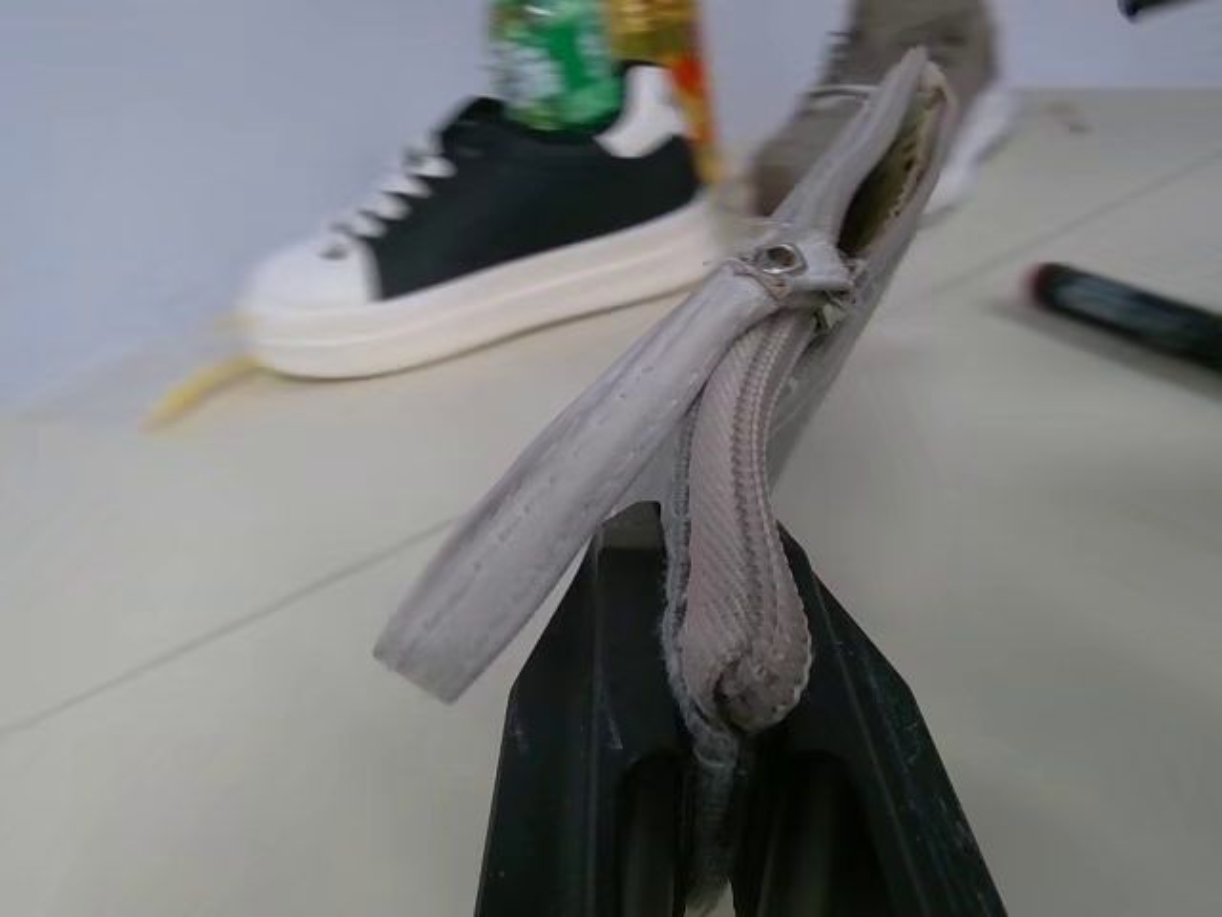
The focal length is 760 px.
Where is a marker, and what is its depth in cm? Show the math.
Position in the image: (1129, 316)
Edge pixels: (1121, 337), (1137, 288)
Size in pixels = √((1137 - 1121)² + (337 - 288)²) = 52 px
True size ≈ 1.8 cm
Depth = focal length · true size / size in pixels = 760 · 1.8 / 52 = 26.3 cm
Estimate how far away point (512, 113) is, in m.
0.364
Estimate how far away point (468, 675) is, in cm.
7.0
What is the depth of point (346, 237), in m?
0.368
